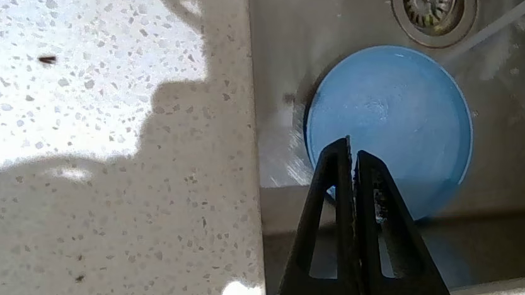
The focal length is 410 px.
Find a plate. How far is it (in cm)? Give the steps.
Position in the image: (389, 125)
Edges: (319, 85), (469, 162)
Span in pixels = √((469 − 319)² + (162 − 85)²) = 169 px
Actual span ≈ 19.9 cm
Distance = focal length × actual span / span in pixels = 410 × 19.9 / 169 = 48.3 cm
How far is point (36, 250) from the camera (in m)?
0.207
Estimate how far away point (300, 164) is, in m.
0.465
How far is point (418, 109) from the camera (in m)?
0.475
